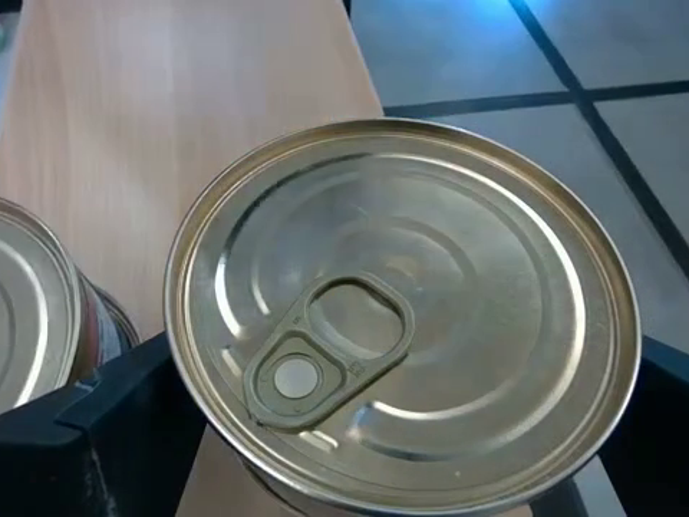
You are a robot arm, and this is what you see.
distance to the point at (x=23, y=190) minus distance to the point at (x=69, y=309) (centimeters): 12
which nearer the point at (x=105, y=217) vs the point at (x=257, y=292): point at (x=257, y=292)
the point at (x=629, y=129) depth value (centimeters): 168
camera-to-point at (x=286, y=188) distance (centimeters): 10
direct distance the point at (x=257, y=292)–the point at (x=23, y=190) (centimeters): 19
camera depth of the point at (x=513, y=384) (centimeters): 8
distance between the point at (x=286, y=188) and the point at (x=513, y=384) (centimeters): 6
